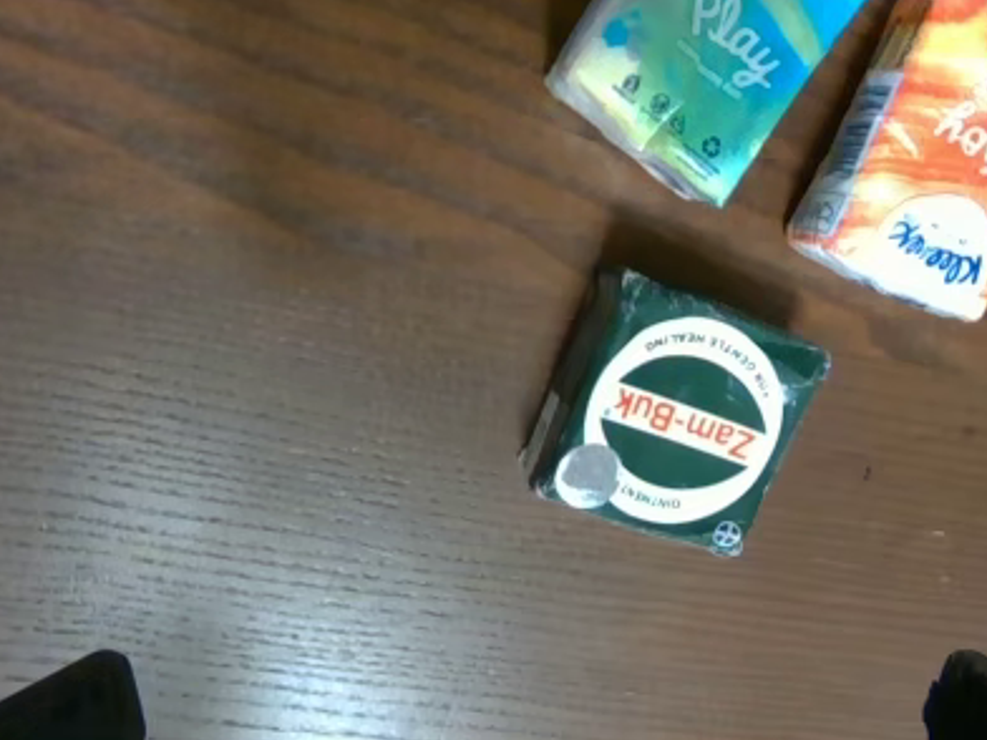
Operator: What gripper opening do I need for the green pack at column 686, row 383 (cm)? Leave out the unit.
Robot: 6.4
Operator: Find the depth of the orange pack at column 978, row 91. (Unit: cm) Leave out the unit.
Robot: 20.2
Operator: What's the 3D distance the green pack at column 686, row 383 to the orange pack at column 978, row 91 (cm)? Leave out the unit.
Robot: 10.3
